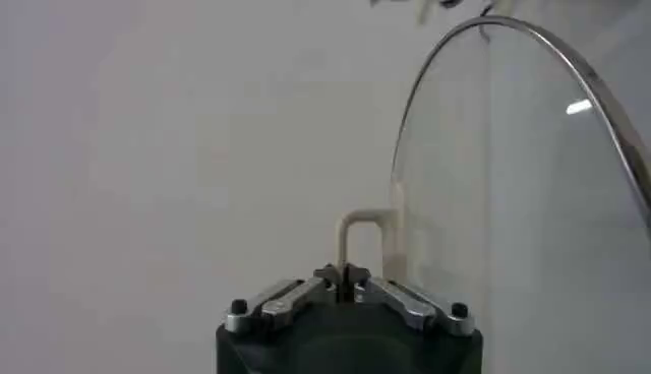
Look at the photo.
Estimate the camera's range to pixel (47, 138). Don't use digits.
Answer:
sixty centimetres
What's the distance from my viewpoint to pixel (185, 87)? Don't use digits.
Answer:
sixty centimetres
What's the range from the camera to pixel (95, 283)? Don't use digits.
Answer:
fifty-seven centimetres
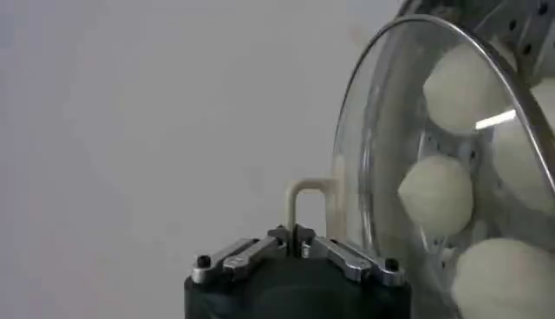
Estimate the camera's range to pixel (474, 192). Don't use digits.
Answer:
twenty-five centimetres
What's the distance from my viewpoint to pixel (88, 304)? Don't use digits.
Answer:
fifty-one centimetres
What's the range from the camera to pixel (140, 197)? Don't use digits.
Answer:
fifty-four centimetres
